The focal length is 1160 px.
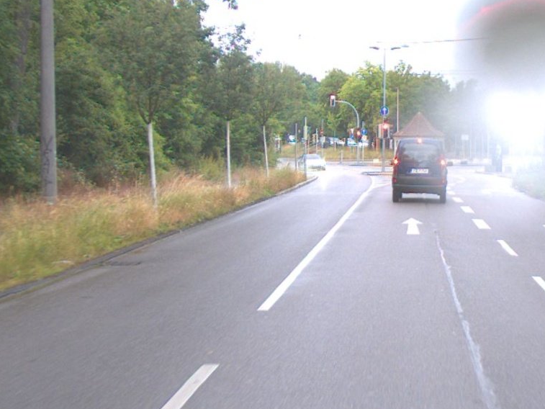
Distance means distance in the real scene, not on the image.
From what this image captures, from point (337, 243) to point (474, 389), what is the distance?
12769 millimetres

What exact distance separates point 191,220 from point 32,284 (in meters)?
10.6

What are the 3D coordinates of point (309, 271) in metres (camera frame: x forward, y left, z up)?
(15.92, -0.51, -0.86)

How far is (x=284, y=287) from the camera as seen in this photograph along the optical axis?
13.9 m

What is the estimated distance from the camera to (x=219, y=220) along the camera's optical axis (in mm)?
28744

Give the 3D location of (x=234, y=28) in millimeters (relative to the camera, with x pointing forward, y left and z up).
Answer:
(34463, 1100, 4931)

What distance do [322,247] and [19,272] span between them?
5.80m

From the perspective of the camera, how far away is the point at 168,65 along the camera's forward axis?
24334mm

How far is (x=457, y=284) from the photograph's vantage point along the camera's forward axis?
46.7ft

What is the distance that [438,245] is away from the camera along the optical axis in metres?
19.7

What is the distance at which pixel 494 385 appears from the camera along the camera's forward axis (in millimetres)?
7950

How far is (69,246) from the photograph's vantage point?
18.0 meters

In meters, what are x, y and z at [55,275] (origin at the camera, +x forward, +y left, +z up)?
(16.04, 2.85, -0.89)

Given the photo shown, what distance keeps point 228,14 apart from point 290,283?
78.8 ft

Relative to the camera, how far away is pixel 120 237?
67.6 feet

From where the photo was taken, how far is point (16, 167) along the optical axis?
33.3 metres
